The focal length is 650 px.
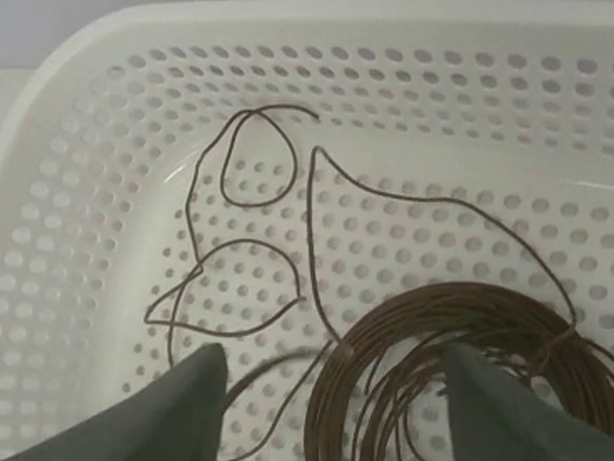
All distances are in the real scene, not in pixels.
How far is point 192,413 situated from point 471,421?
2.04 inches

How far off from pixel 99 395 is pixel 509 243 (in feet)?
0.734

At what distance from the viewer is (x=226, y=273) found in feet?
1.090

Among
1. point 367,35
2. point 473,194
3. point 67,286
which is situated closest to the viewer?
point 367,35

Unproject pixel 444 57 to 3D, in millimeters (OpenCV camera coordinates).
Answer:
(51, -63, 245)

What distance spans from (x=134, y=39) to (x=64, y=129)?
0.057m

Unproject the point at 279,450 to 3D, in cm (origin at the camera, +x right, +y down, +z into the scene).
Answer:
(-1.3, 10.0, 29.0)

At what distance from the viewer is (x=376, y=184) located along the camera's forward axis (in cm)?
31.0

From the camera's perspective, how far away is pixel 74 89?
1.034ft

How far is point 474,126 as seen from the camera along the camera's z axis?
275mm

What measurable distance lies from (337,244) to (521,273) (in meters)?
0.086

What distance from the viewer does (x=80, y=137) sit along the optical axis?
327 mm

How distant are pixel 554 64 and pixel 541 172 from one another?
0.060 m

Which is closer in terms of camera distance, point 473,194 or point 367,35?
point 367,35

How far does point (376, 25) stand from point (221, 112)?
0.113 meters

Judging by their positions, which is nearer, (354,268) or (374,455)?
(374,455)

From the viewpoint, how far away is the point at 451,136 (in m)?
0.289

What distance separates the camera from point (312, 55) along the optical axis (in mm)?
274

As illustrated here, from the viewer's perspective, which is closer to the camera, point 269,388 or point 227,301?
point 269,388

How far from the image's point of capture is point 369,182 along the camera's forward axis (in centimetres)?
31.2

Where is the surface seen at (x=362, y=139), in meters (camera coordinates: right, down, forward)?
(0.027, -0.042, 0.313)

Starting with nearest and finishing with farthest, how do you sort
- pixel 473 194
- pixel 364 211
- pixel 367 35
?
pixel 367 35 < pixel 473 194 < pixel 364 211

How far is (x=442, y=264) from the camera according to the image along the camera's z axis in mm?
283
